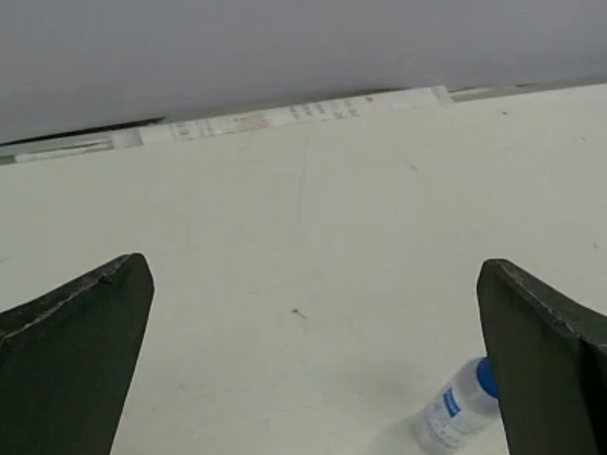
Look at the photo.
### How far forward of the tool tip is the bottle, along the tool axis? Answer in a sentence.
Counting only the direction the gripper points, the bottle is ahead of the jaw tips by 3.5 cm.

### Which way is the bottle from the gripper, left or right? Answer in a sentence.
To center on the bottle, the arm must translate right.

